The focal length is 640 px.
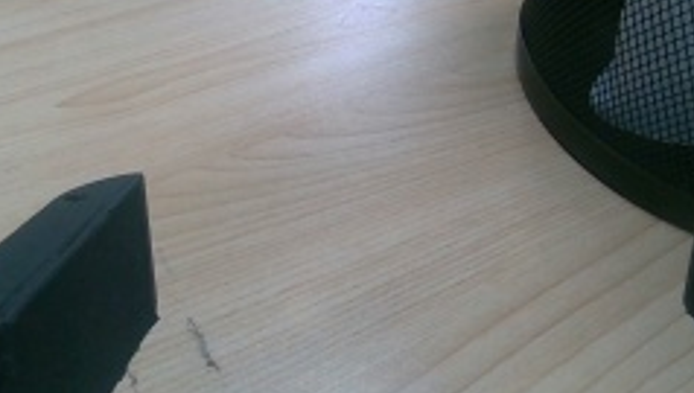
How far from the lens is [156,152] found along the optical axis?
23.1 cm

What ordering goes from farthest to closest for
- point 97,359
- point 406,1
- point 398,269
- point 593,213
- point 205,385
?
1. point 406,1
2. point 593,213
3. point 398,269
4. point 205,385
5. point 97,359

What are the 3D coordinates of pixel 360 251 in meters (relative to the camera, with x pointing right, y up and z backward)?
(0.004, -0.018, -0.212)

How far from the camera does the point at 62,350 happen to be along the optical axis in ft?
0.238

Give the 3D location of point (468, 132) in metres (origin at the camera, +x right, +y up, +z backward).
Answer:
(0.048, 0.026, -0.251)

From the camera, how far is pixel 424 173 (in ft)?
0.773

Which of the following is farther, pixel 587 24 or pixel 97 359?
pixel 587 24

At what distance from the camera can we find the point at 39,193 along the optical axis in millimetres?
215

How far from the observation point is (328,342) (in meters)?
0.191

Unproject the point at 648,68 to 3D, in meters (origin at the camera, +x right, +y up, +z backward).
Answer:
(0.103, 0.044, -0.212)

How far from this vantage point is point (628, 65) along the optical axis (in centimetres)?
21.6

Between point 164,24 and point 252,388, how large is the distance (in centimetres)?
17.0

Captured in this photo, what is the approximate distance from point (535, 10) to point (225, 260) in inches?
6.20

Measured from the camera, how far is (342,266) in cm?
20.8

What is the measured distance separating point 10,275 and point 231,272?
0.135 meters

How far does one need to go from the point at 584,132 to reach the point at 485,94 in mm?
47

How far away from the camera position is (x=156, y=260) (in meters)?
0.204

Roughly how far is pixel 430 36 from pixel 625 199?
0.370ft

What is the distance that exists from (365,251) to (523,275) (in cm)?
5.3

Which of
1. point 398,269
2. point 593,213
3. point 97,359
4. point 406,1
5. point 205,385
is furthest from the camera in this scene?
point 406,1

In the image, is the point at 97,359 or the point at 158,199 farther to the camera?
the point at 158,199

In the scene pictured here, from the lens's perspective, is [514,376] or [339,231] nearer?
[514,376]

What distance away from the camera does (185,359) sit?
0.185 metres
